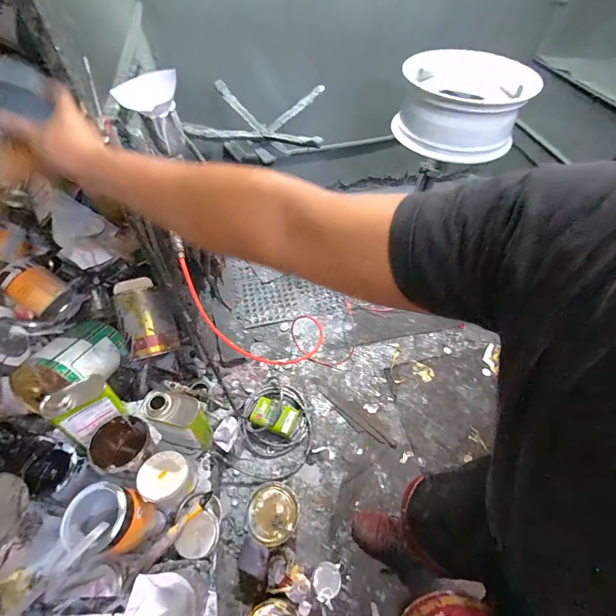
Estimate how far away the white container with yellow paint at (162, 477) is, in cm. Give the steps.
Endpoints: (185, 457), (145, 500)
Physical span ≈ 12.5 cm
Apparent span = √((185 - 145)² + (500 - 457)²) = 59 px
Focal length ≈ 330 px
Depth = focal length · physical span / apparent span = 330 · 12.5 / 59 = 69.9 cm
